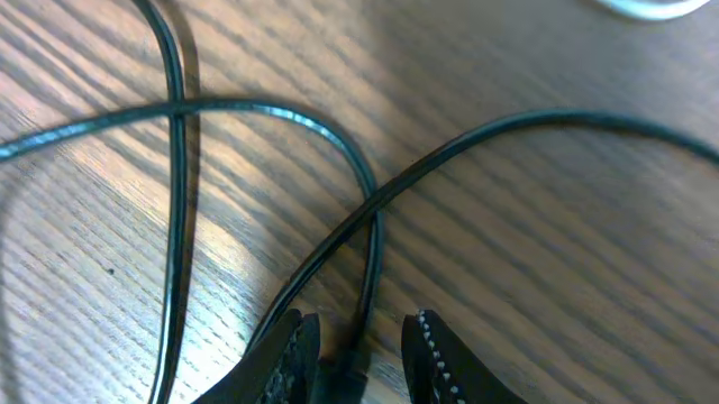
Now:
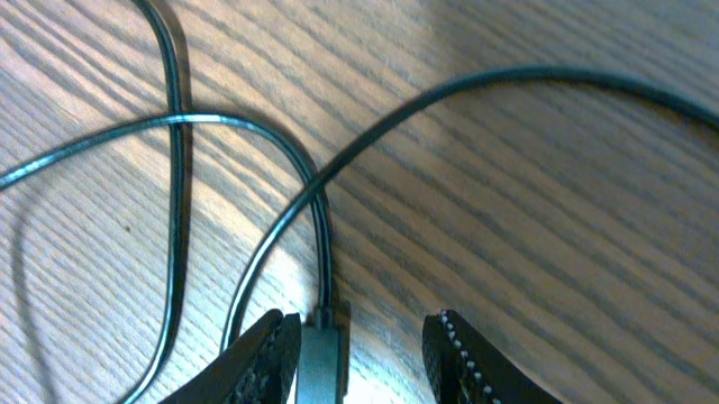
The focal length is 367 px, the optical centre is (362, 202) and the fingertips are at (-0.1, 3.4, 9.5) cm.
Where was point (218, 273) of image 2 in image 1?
[224, 327]
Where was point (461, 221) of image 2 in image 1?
[500, 272]
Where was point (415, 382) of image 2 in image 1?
out of view
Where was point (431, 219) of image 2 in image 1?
[468, 267]
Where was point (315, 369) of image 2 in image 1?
out of view
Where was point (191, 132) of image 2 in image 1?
[198, 160]
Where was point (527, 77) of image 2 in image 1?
[572, 122]
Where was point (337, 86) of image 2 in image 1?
[368, 116]
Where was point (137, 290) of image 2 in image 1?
[120, 346]
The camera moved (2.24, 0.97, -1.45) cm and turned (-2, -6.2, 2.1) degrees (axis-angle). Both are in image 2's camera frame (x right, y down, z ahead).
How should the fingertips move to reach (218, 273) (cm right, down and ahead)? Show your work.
Same point in image 1: (224, 327)
Lens distortion: small
With the camera's turn undone = (224, 327) rotated by (2, 6.2, -2.1) degrees = (273, 313)
Disparity in x = 273 - 218 = 55 px
Pixels from centre = 273 - 362 = -89 px
Depth = (focal length · move right - pixels from centre · move ahead) / disparity = (367 · 2.24 - (-89) · (-1.45)) / 55 = (822.08 - 129.05) / 55 = 693.03 / 55 = 12.6 cm
Right of the camera = (x - centre x) · depth / focal length = (218 - 362) · 12.6 / 367 = -4.9 cm
Down from the camera = (y - centre y) · depth / focal length = (273 - 202) · 12.6 / 367 = 2.4 cm
From the fingertips = (right, down, depth) - fingertips = (-4.9, 2.4, 12.6) - (-0.1, 3.4, 9.5) = (-4.8, -1.0, 3.1) cm
Would closing now pinch that exact spot? no
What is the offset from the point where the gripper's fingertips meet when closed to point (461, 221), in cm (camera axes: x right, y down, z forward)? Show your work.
Same point in image 1: (500, 272)
Lens distortion: small
With the camera's turn undone = (500, 272) rotated by (2, 6.2, -2.1) degrees = (549, 256)
Disparity in x = 549 - 461 = 88 px
Pixels from centre = 549 - 362 = 187 px
Depth = (focal length · move right - pixels from centre · move ahead) / disparity = (367 · 2.24 - 187 · (-1.45)) / 88 = (822.08 - (-271.15)) / 88 = 1093.23 / 88 = 12.4 cm
Right of the camera = (x - centre x) · depth / focal length = (461 - 362) · 12.4 / 367 = 3.3 cm
Down from the camera = (y - centre y) · depth / focal length = (221 - 202) · 12.4 / 367 = 0.6 cm
From the fingertips = (right, down, depth) - fingertips = (3.3, 0.6, 12.4) - (-0.1, 3.4, 9.5) = (3.4, -2.8, 2.9) cm
Would closing now pinch that exact spot? no
